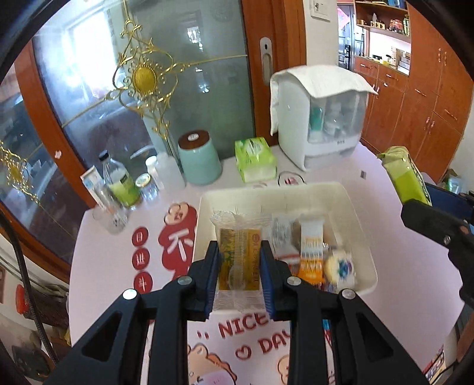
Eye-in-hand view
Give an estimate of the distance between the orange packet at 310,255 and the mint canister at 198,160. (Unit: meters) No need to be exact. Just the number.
0.35

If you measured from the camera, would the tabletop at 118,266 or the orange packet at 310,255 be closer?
orange packet

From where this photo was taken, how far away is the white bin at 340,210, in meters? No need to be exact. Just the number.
0.37

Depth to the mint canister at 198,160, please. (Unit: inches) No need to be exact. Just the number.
19

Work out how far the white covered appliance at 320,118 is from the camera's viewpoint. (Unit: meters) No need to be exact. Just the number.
0.41

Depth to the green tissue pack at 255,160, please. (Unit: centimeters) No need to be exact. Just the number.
48

